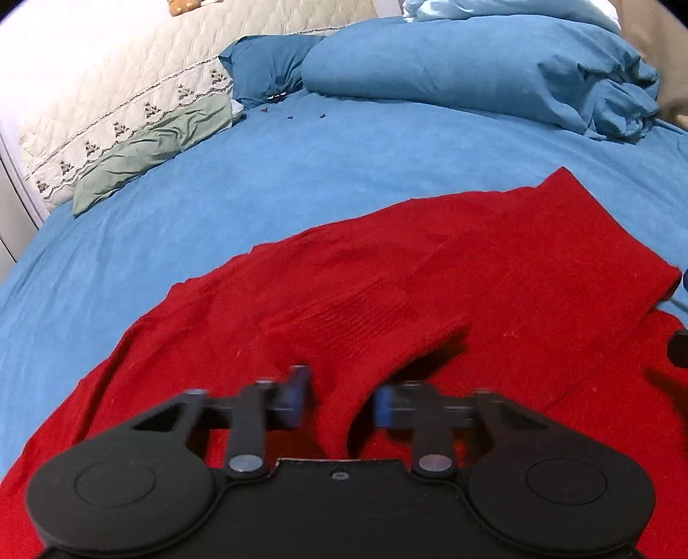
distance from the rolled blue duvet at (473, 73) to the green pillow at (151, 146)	93 cm
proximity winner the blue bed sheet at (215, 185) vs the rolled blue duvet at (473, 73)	the rolled blue duvet
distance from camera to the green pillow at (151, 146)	81 cm
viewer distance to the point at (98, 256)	41 cm
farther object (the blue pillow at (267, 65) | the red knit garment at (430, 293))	the blue pillow
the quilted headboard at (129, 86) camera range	92 cm
